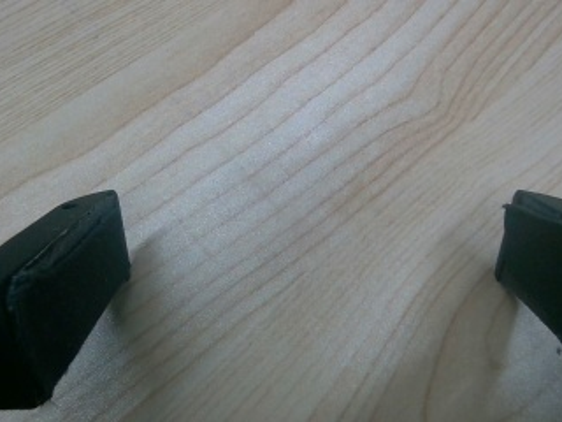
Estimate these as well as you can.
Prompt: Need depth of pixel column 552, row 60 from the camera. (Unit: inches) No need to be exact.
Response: Depth: 5 inches.

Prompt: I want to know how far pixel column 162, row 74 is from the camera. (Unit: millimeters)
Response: Around 120 millimeters.

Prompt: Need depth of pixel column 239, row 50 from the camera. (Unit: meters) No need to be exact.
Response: Pixel column 239, row 50 sits about 0.12 meters away.

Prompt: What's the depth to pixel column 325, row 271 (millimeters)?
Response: Depth: 95 millimeters.

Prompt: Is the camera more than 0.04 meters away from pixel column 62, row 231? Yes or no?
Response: yes

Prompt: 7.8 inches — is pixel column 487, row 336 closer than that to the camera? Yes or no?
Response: yes

